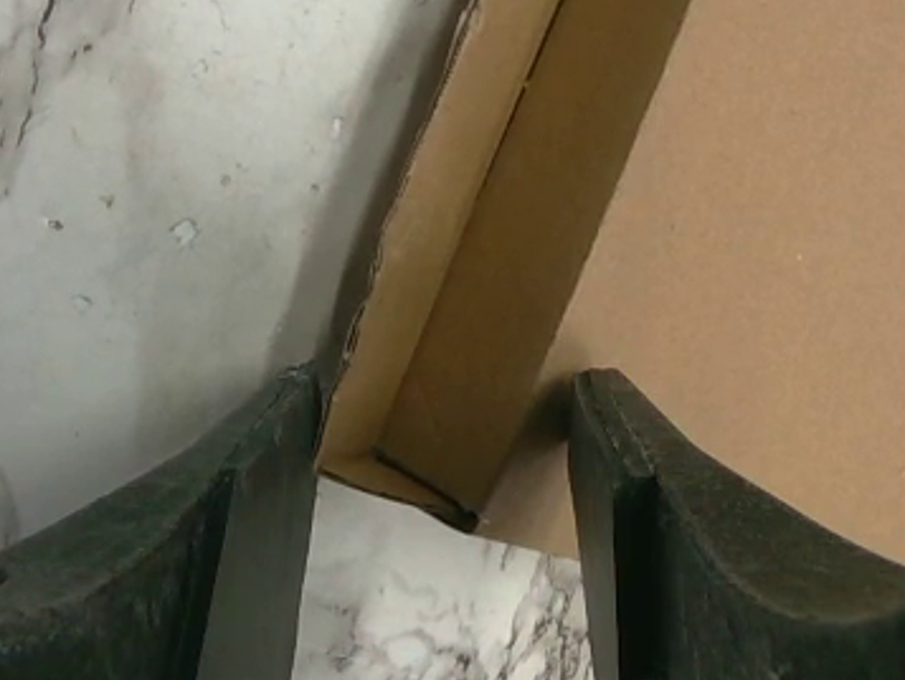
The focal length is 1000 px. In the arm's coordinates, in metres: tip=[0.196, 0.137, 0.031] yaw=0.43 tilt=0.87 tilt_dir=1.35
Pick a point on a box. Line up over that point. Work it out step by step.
Box: at (792, 19)
Going straight down, the gripper lands at: (435, 381)
Error right in the image ≈ 0.060 m
Error up in the image ≈ 0.053 m
Image right, in the arm's axes = (cos(yaw), sin(yaw)) = (cos(0.43), sin(0.43)) = (0.909, 0.417)
Image up, in the arm's axes = (-sin(yaw), cos(yaw)) = (-0.417, 0.909)
Move = error right * image right + error up * image up = 0.060 * (0.909, 0.417) + 0.053 * (-0.417, 0.909) = (0.032, 0.073) m
New position = tip + move = (0.196, 0.137) + (0.032, 0.073) = (0.228, 0.210) m
Length of the move = sqrt(0.032^2 + 0.073^2) = 0.080 m
Lined up before the move (within 0.02 m)? 0.080 >= 0.02, so no
